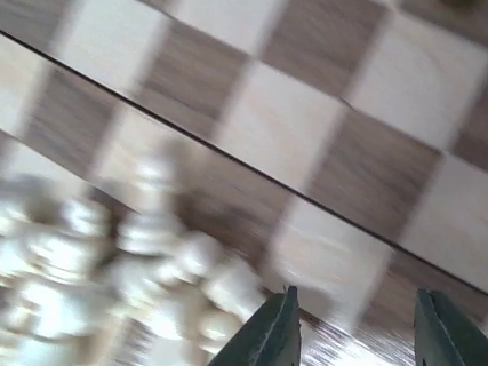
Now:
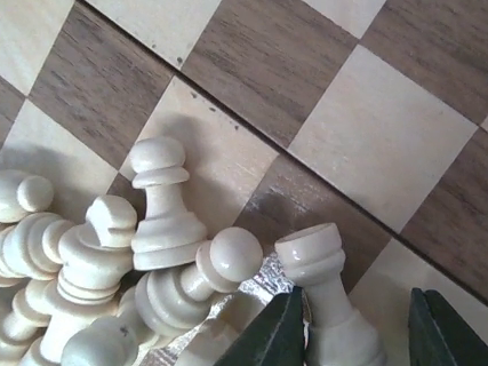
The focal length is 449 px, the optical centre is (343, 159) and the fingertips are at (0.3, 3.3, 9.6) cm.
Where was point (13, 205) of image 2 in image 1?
[9, 218]
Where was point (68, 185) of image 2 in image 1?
[51, 201]
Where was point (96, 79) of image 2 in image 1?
[67, 115]
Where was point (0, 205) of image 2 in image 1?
out of view
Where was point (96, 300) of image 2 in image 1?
[79, 280]
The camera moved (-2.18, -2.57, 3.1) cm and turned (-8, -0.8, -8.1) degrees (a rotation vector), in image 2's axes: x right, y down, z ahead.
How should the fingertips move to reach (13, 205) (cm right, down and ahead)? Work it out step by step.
In image 1: (9, 218)
Lens distortion: small
Corrected for the turn = (9, 218) rotated by (8, 0.8, 8.1) degrees = (19, 108)
Shift in y = 108 − 205 = -97 px
Pixels from centre = 108 − 159 = -51 px
Depth = (focal length × move down − pixels from centre × move ahead) ÷ shift = (449 × (-2.57) − (-51) × 3.1) ÷ (-97) = (-1153.93 − (-158.1)) ÷ (-97) = -995.83 ÷ (-97) = 10.3 cm
Right of the camera = (x − centre x) × depth ÷ focal length = (13 − 343) × 10.3 ÷ 449 = -7.6 cm
Down from the camera = (y − centre y) × depth ÷ focal length = (205 − 159) × 10.3 ÷ 449 = 1.1 cm
From the fingertips = (right, down, depth) − fingertips = (-7.6, 1.1, 10.3) − (0.3, 3.3, 9.6) = (-7.9, -2.2, 0.7) cm
Between the fingers? no
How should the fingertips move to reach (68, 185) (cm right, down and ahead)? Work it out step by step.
In image 1: (51, 201)
Lens distortion: small
Corrected for the turn = (51, 201) rotated by (8, 0.8, 8.1) degrees = (60, 97)
Shift in y = 97 − 185 = -88 px
Pixels from centre = 97 − 159 = -62 px
Depth = (focal length × move down − pixels from centre × move ahead) ÷ shift = (449 × (-2.57) − (-62) × 3.1) ÷ (-88) = (-1153.93 − (-192.2)) ÷ (-88) = -961.73 ÷ (-88) = 10.9 cm
Right of the camera = (x − centre x) × depth ÷ focal length = (68 − 343) × 10.9 ÷ 449 = -6.7 cm
Down from the camera = (y − centre y) × depth ÷ focal length = (185 − 159) × 10.9 ÷ 449 = 0.6 cm
From the fingertips = (right, down, depth) − fingertips = (-6.7, 0.6, 10.9) − (0.3, 3.3, 9.6) = (-7.0, -2.7, 1.3) cm
Between the fingers? no
